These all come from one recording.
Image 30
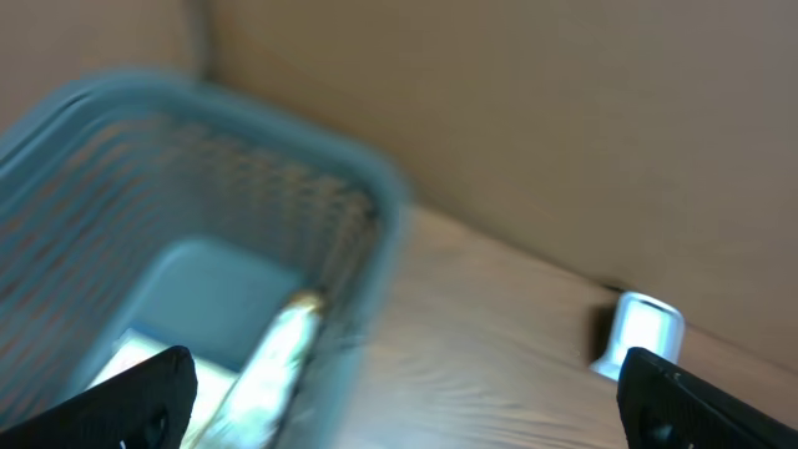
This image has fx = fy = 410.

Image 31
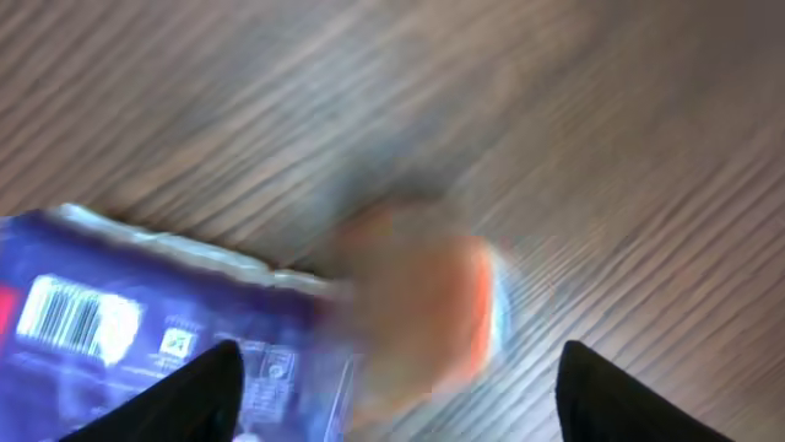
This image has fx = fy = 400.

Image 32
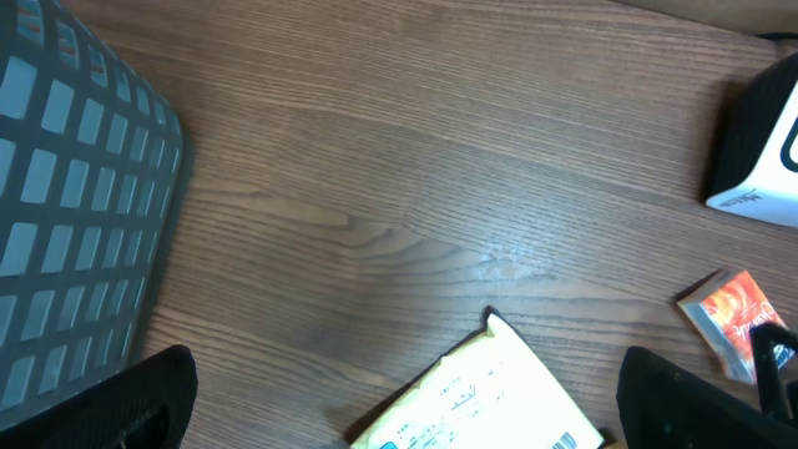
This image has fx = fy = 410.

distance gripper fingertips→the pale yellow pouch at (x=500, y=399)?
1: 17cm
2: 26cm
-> 2: 26cm
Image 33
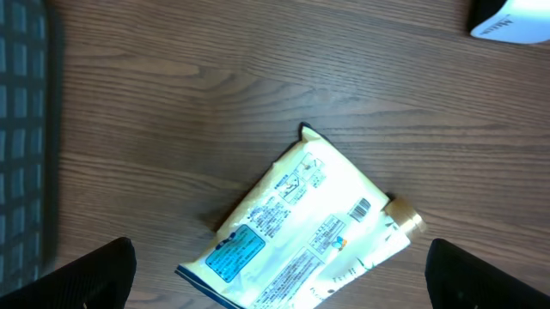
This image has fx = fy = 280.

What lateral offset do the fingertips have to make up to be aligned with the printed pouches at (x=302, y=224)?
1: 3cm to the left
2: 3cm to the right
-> 2: 3cm to the right
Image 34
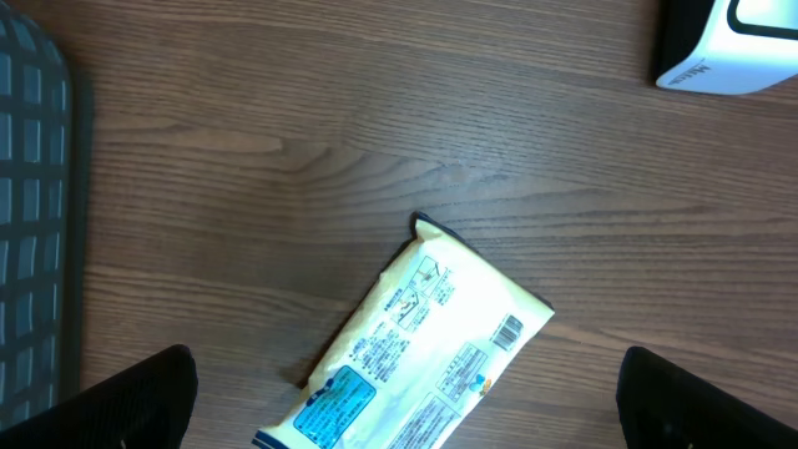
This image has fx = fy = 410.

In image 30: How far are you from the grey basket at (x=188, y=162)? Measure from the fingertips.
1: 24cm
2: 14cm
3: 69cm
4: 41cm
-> 4: 41cm
